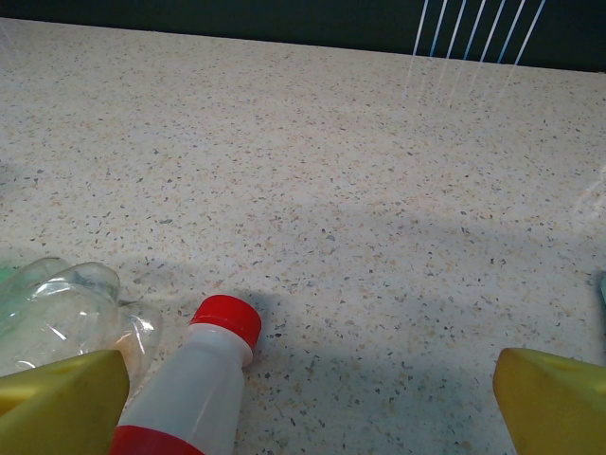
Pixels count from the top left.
[INFO] vertical error from the tool axis to the white bottle located at (194, 384), wrist view: Down 4 centimeters
[INFO] left or right from the jaws to the white bottle located at (194, 384): Left
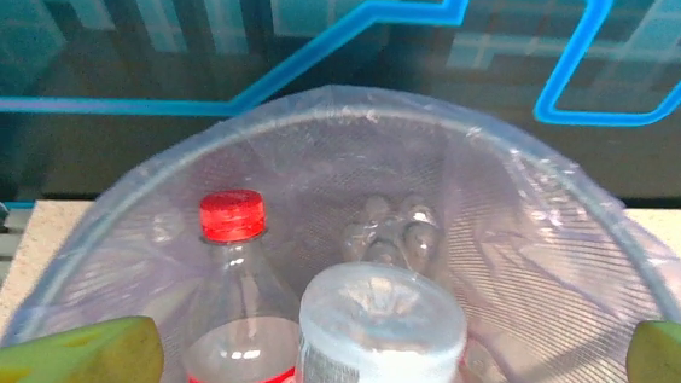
[INFO] left or right from the jaws to the bin located at (577, 199): Right
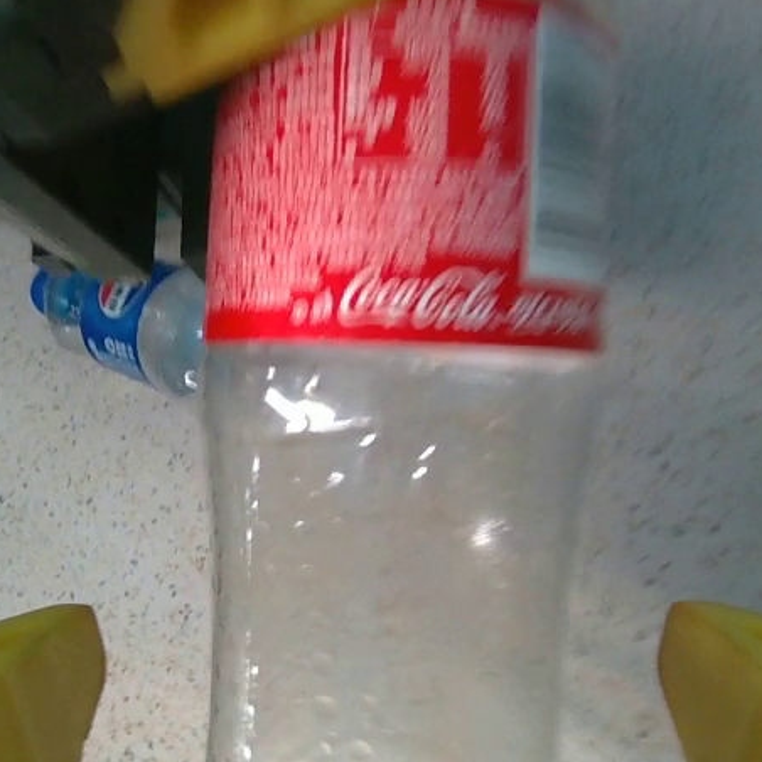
[INFO] left or right from the jaws to the blue-labelled bottle: Left
